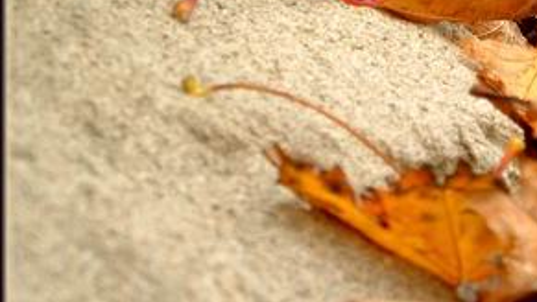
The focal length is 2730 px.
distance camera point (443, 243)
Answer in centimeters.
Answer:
84.9
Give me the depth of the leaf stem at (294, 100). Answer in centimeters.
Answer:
89.0
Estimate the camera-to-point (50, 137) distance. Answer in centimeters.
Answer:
80.3
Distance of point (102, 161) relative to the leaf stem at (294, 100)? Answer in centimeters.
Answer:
9.5
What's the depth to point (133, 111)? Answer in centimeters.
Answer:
85.1
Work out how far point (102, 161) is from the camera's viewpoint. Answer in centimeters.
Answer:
81.2
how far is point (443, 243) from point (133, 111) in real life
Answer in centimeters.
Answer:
10.5
